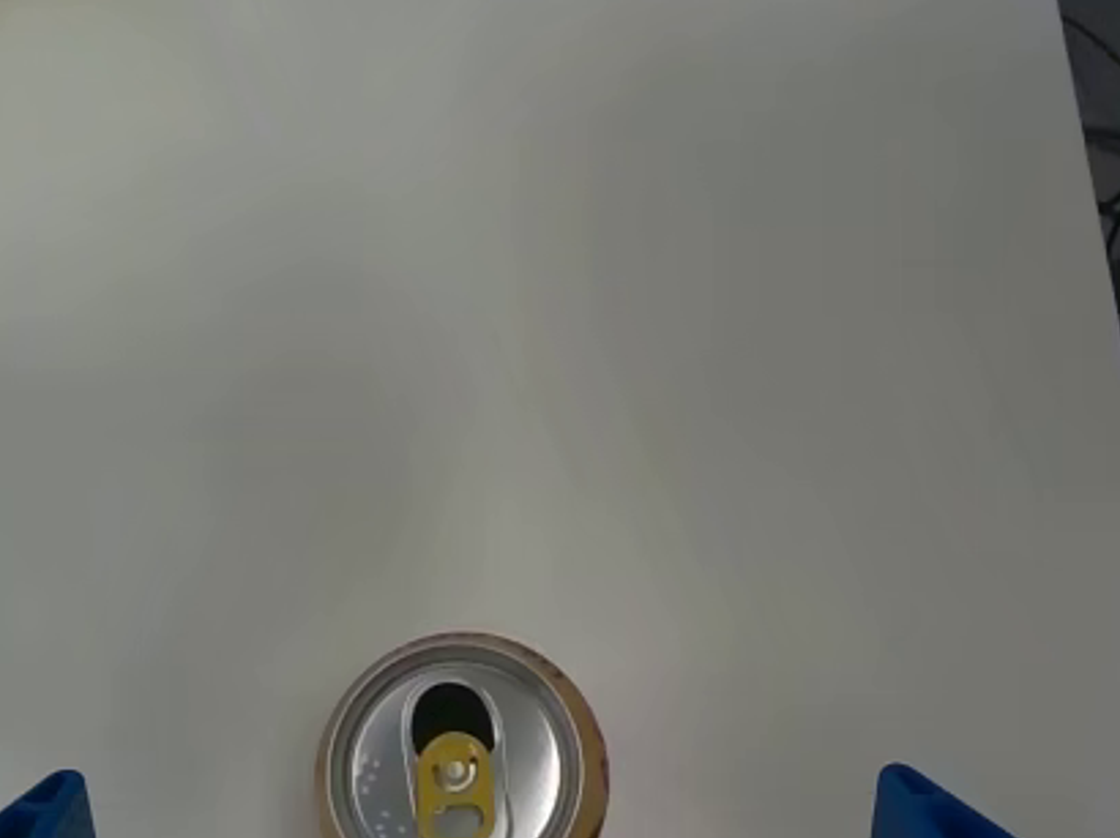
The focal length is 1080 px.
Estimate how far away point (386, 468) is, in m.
0.387
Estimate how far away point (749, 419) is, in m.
0.387
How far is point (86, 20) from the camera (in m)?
0.469
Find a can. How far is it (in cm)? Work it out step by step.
Pixel: (441, 782)
Opposite edges: (318, 784), (607, 784)
Span in pixels = 607 − 318 = 289 px
True span ≈ 6.2 cm
Distance from the camera = focal length × true span ÷ span in pixels = 1080 × 6.2 ÷ 289 = 23.2 cm
